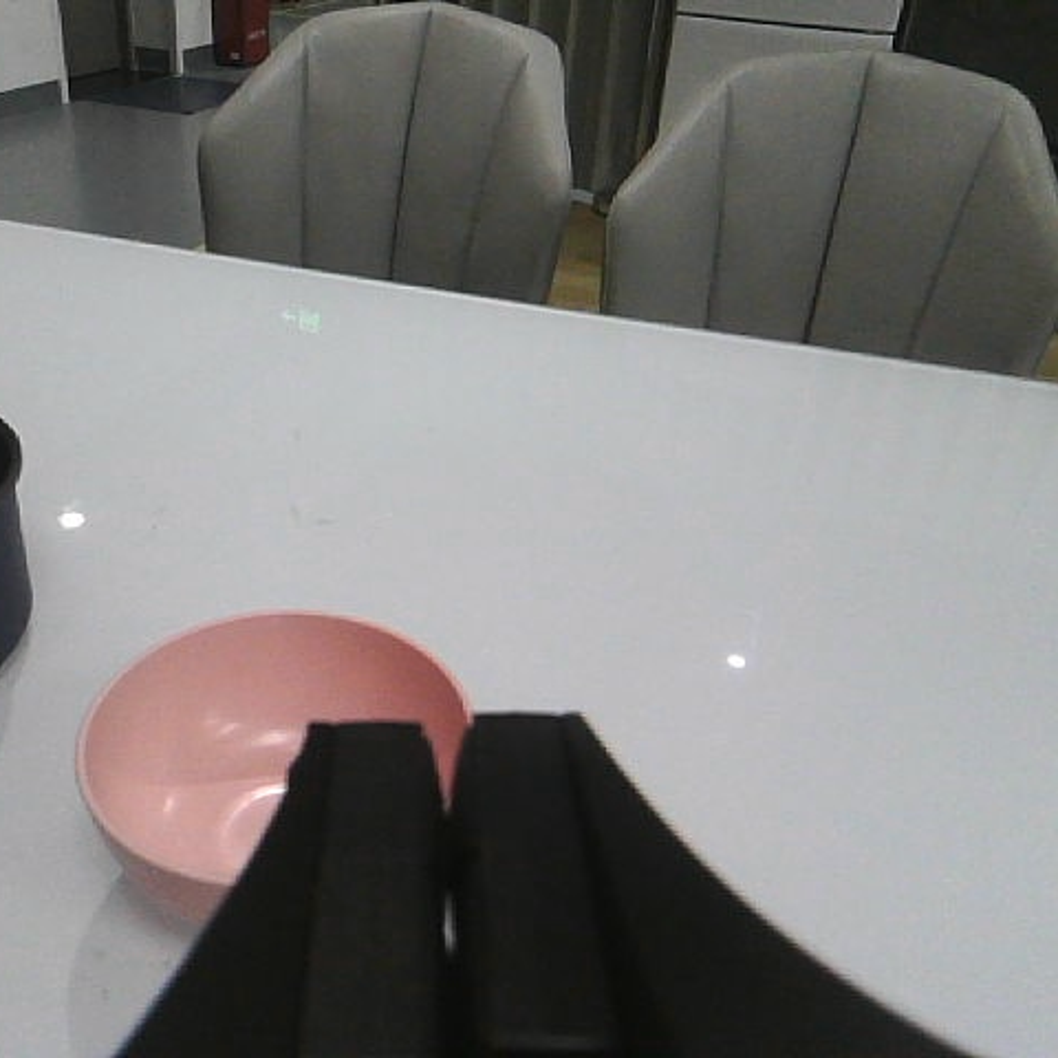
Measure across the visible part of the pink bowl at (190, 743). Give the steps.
True size ≈ 13.0 cm
Edges: (100, 824), (426, 653)
Size in the image = √((426 - 100)² + (824 - 653)²) = 368 px
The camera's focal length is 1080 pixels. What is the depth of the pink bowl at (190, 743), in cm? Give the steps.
Distance = focal length · true size / size in the image = 1080 · 13.0 / 368 = 38.2 cm
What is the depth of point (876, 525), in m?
0.628
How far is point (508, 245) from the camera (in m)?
1.332
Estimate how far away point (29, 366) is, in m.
0.762
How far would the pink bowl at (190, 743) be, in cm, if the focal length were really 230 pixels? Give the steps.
Distance = focal length · true size / size in the image = 230 · 13.0 / 368 = 8.1 cm
